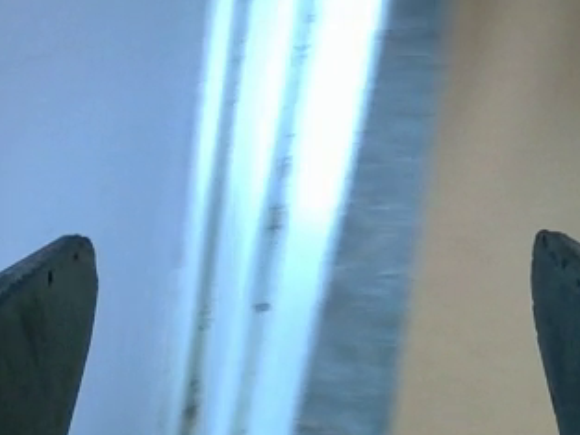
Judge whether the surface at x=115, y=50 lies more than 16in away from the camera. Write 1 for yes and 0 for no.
0
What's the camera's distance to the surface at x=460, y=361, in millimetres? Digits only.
264
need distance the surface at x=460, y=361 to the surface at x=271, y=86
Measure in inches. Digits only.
4.5
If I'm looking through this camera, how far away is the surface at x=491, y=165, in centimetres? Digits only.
23.2
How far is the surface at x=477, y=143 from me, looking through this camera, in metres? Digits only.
0.232
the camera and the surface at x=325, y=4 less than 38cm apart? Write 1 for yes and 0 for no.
1
